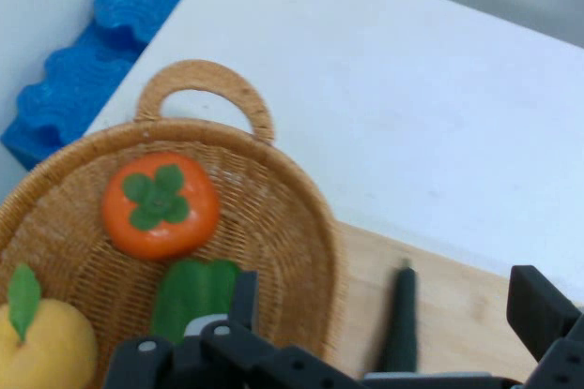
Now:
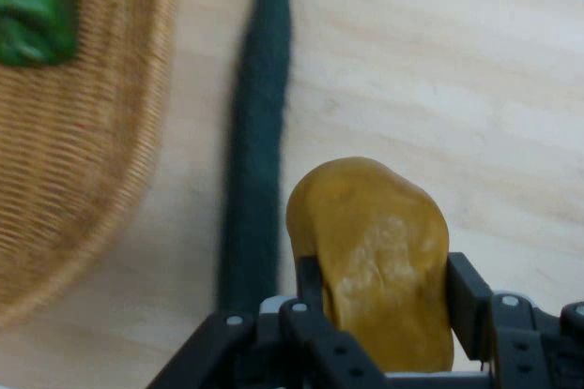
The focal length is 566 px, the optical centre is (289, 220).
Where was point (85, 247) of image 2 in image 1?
out of view
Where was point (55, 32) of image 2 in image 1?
hidden
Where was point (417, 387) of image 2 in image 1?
on the gripper
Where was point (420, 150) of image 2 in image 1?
out of view
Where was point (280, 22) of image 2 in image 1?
[406, 347]
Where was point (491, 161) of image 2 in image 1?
out of view
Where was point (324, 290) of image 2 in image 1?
out of view
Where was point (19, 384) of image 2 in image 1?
out of view
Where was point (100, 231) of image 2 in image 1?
out of view
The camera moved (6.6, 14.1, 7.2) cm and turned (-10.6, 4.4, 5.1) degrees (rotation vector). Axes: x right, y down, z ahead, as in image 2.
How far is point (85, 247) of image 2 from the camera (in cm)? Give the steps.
Match in image 1: out of view, so can't triangulate
Depth ≈ 28.2 cm
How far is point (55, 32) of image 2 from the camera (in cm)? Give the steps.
Match in image 1: hidden, so can't triangulate
Depth ≈ 33.3 cm
